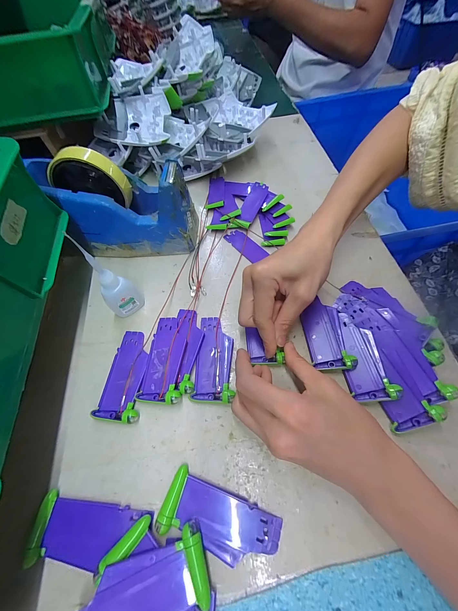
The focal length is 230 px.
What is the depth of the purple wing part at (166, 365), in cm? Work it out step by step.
Endpoints: (168, 317), (157, 402)
Actual size ≈ 8.9 cm
Apparent size = √((168 − 157)² + (402 − 317)²) = 86 px
Distance = focal length × actual size / apparent size = 230 × 8.9 / 86 = 23.8 cm
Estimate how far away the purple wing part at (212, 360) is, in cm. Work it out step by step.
Endpoints: (217, 317), (205, 402)
Actual size ≈ 8.9 cm
Apparent size = √((217 − 205)² + (402 − 317)²) = 86 px
Distance = focal length × actual size / apparent size = 230 × 8.9 / 86 = 23.8 cm
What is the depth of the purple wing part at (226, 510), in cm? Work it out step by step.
Endpoints: (165, 496), (278, 548)
Actual size ≈ 9.5 cm
Apparent size = √((278 − 165)² + (548 − 496)²) = 124 px
Distance = focal length × actual size / apparent size = 230 × 9.5 / 124 = 17.6 cm
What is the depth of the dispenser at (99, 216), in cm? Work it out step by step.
Endpoints: (23, 161), (192, 249)
Actual size ≈ 23.5 cm
Apparent size = √((192 − 23)² + (249 − 161)²) = 191 px
Distance = focal length × actual size / apparent size = 230 × 23.5 / 191 = 28.3 cm
